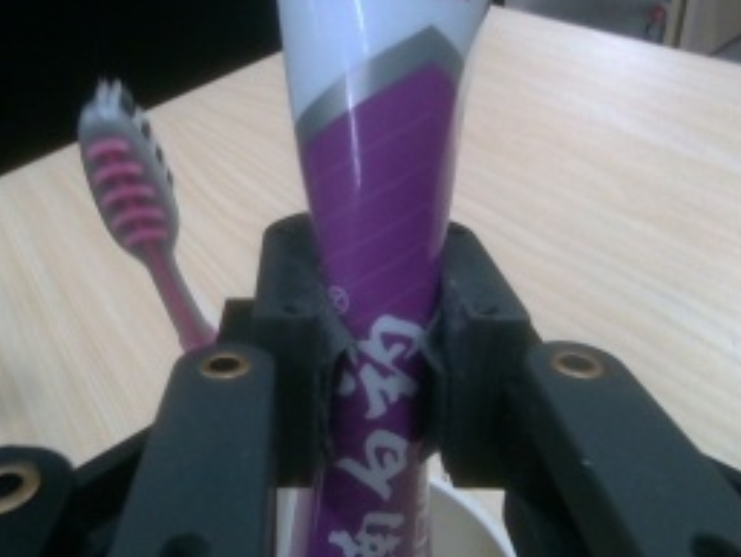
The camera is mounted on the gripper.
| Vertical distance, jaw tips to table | 154 mm |
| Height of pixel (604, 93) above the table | 0 mm |
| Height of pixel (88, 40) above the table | 25 mm |
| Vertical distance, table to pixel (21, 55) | 35 mm |
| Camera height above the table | 230 mm |
